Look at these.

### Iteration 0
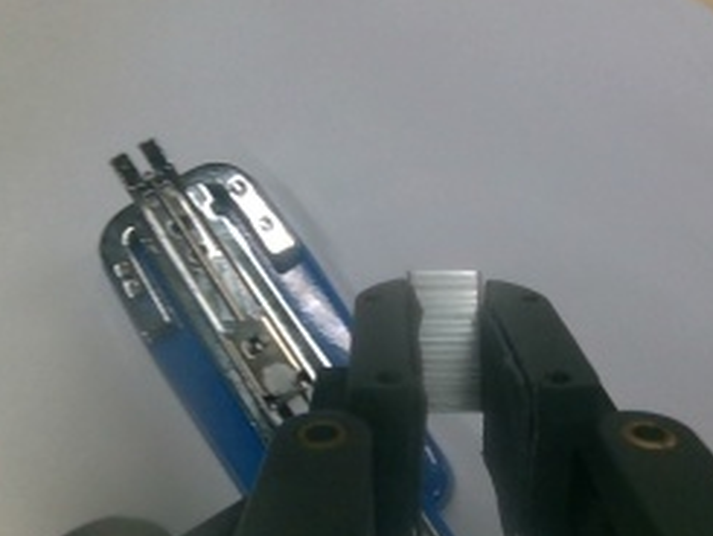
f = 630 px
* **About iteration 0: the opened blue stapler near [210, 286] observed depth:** 17.7 centimeters

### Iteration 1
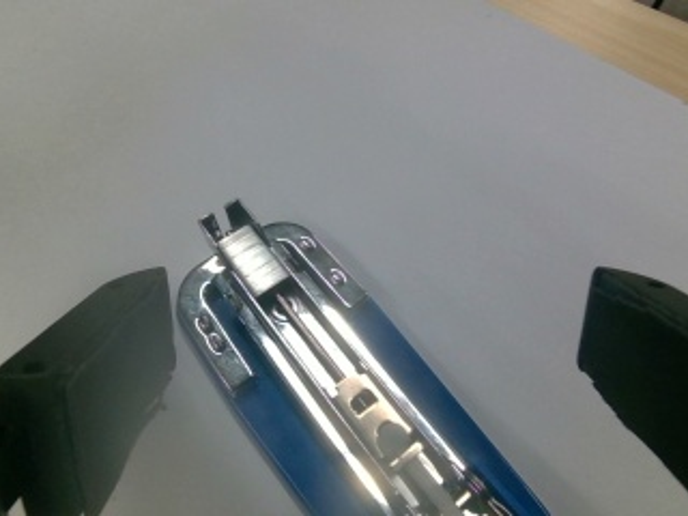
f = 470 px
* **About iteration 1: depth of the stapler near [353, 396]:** 12.0 centimeters
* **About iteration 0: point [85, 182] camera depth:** 23.9 centimeters
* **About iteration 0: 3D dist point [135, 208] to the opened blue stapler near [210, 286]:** 4.9 centimeters
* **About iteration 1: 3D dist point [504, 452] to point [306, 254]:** 8.7 centimeters
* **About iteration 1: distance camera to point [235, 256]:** 14.1 centimeters
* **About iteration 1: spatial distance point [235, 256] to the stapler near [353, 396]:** 5.4 centimeters
